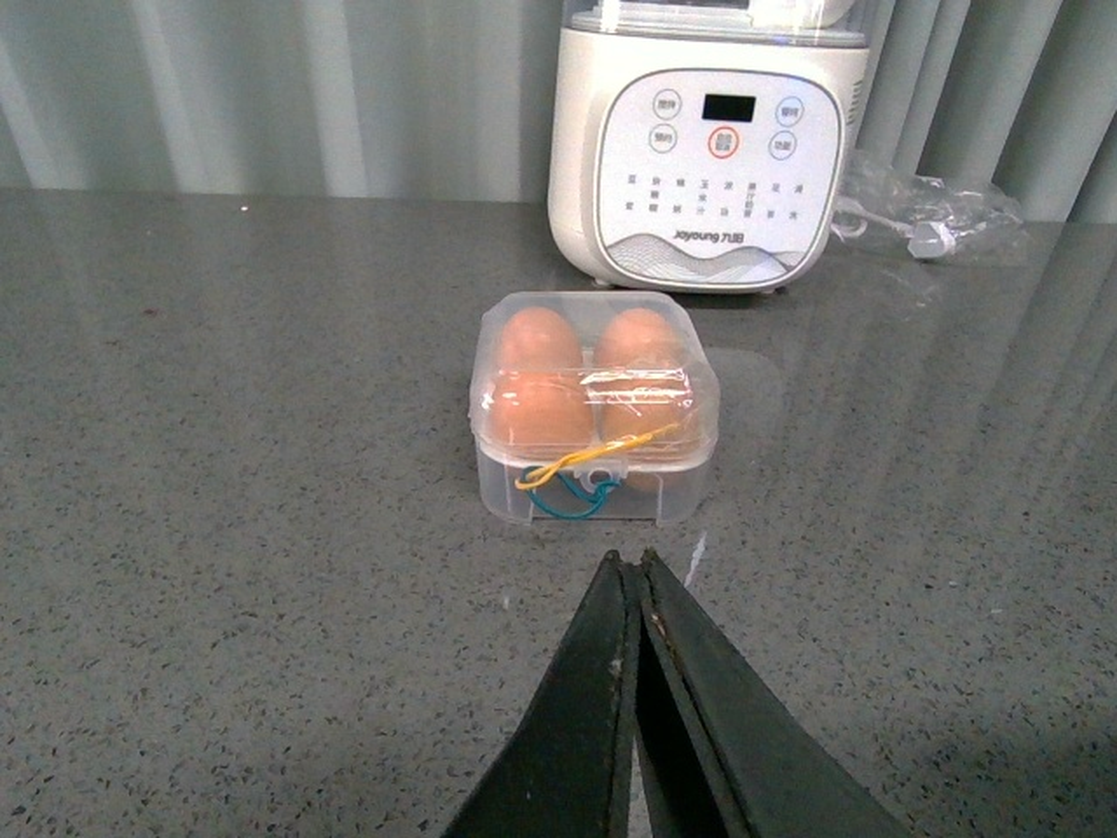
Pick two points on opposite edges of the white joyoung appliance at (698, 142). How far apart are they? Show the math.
Real size: about 18.7 cm
Edge pixels: (554, 136), (846, 149)
Size in pixels = sqrt((846 - 554)^2 + (149 - 136)^2) = 292 px
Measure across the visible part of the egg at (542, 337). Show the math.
Real size: about 3.5 cm
Edge pixels: (500, 337), (578, 337)
Size in pixels = 578 - 500 = 78 px
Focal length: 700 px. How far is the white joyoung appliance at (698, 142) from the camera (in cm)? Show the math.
Depth = focal length * real size / size in pixels = 700 * 18.7 / 292 = 44.8 cm
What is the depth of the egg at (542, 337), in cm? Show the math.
Depth = focal length * real size / size in pixels = 700 * 3.5 / 78 = 31.4 cm
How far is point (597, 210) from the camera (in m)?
0.450
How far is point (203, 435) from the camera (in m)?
0.335
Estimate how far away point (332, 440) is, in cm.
33.5
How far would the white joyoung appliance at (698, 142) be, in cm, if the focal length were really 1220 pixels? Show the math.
Depth = focal length * real size / size in pixels = 1220 * 18.7 / 292 = 78.1 cm
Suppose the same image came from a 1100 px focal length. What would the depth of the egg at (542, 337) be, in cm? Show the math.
Depth = focal length * real size / size in pixels = 1100 * 3.5 / 78 = 49.4 cm
